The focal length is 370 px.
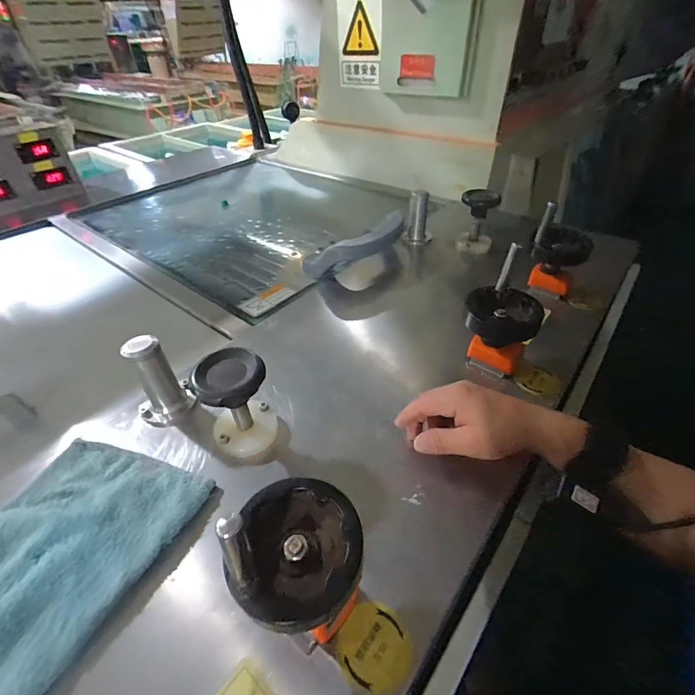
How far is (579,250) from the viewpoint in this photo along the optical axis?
60.4 centimetres

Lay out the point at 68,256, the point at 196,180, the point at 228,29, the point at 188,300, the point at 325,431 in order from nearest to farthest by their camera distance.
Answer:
the point at 325,431
the point at 188,300
the point at 68,256
the point at 196,180
the point at 228,29

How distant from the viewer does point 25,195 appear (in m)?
1.072

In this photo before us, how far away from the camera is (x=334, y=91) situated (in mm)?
1094

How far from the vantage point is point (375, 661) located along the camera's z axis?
28.8cm

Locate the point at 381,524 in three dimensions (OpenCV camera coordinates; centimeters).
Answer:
(3.3, 17.3, 36.0)

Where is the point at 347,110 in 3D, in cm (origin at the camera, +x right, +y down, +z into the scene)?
(-0.1, -70.9, 110.5)

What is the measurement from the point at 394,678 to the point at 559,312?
1.887 feet

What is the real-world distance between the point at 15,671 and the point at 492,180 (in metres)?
1.253

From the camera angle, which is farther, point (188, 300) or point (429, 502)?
point (188, 300)

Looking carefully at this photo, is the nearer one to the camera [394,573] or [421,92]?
[394,573]

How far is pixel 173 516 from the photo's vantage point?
0.357 metres

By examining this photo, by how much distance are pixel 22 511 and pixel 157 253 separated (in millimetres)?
603

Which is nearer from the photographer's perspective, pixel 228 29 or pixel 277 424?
pixel 277 424

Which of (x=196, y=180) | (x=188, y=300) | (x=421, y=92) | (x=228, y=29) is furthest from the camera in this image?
(x=228, y=29)

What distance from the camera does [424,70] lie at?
0.879 m

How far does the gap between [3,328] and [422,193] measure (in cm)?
79.5

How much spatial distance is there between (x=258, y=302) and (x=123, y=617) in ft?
1.542

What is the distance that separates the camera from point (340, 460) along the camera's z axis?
1.356 feet

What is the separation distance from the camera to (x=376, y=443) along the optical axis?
1.408ft

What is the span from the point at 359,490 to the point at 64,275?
1079 mm

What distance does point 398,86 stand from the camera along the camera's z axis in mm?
946

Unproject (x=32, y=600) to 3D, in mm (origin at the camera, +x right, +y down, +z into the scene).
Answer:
(-263, 211, 307)
